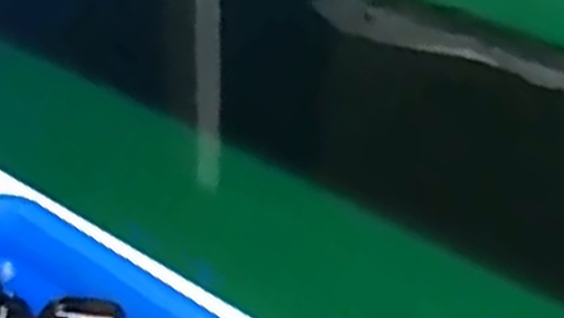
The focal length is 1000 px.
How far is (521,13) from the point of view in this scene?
78.6cm

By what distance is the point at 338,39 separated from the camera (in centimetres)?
170.6

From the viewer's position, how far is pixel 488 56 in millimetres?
814

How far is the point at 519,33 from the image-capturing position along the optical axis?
2.604 feet

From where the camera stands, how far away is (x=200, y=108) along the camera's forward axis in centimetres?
100.6

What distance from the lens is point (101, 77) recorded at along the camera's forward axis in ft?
3.054

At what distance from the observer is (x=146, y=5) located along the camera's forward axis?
0.923 metres

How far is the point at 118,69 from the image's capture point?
3.070 feet

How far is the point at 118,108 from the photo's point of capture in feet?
3.026
